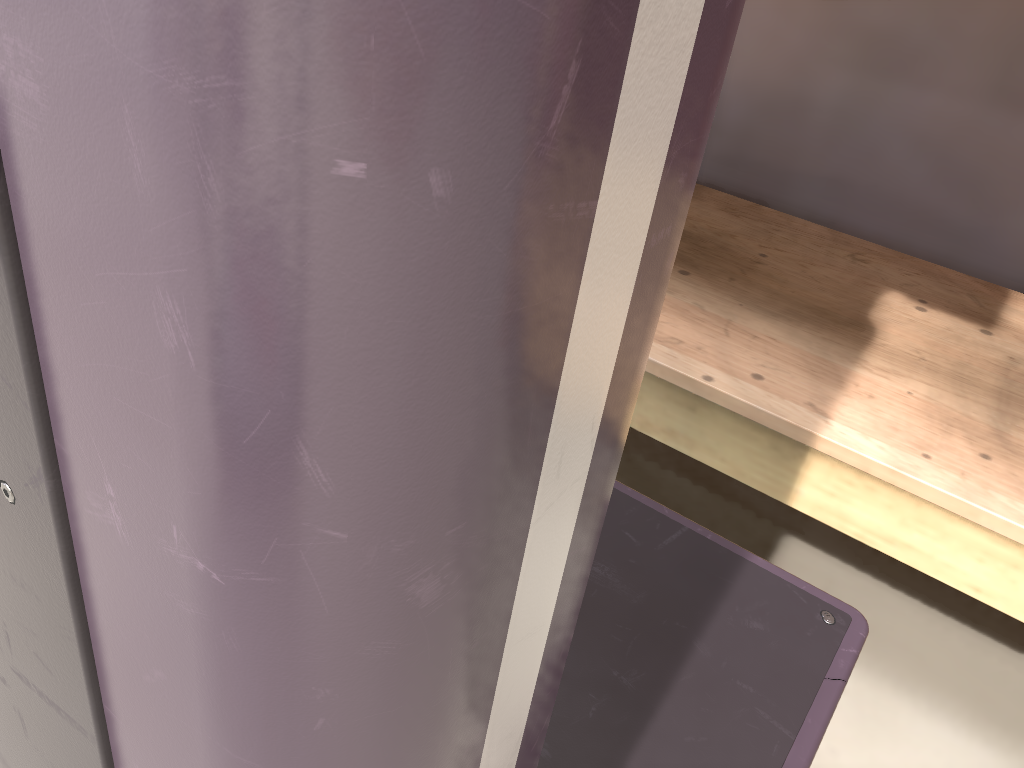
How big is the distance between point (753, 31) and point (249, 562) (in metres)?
1.25

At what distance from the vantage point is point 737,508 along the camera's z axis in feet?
3.26

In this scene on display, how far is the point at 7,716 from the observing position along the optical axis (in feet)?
0.67

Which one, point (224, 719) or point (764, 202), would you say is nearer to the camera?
point (224, 719)

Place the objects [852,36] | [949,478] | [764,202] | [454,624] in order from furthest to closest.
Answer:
1. [764,202]
2. [852,36]
3. [949,478]
4. [454,624]

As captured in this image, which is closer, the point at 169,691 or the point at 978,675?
the point at 169,691

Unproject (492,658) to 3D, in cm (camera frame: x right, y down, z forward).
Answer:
(-0.4, 4.9, 14.8)

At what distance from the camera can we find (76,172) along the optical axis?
9.6 cm

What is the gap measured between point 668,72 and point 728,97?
122.8 centimetres

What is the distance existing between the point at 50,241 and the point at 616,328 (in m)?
0.08

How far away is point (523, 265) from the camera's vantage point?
98 mm

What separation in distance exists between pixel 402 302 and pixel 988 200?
1205 millimetres

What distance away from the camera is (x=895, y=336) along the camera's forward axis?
34.82 inches

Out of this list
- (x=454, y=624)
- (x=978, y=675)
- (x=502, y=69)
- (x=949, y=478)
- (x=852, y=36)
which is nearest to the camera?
(x=502, y=69)

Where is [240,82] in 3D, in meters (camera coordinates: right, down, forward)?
(-0.026, -0.029, 0.078)

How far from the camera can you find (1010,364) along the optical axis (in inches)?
34.13

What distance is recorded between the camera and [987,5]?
3.312 feet

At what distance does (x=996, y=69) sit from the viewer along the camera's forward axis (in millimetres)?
1028

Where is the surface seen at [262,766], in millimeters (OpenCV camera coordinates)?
(-41, 63, 135)

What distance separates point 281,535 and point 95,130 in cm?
5.3

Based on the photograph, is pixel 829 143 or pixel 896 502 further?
pixel 829 143

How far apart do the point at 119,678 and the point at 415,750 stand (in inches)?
2.27

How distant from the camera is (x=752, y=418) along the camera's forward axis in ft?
2.38
